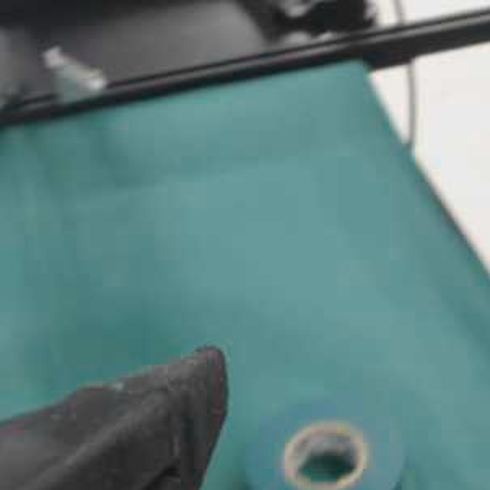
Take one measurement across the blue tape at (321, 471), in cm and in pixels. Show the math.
Actual span ≈ 7.0 cm
Edges: (246, 471), (401, 471)
Apparent span = 401 - 246 = 155 px
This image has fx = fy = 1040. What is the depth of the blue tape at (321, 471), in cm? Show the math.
Distance from the camera = focal length * actual span / apparent span = 1040 * 7.0 / 155 = 47.0 cm
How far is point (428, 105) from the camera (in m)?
2.21
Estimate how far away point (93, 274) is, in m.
0.58
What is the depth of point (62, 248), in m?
0.59
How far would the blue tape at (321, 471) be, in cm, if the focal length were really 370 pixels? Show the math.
Distance from the camera = focal length * actual span / apparent span = 370 * 7.0 / 155 = 16.7 cm
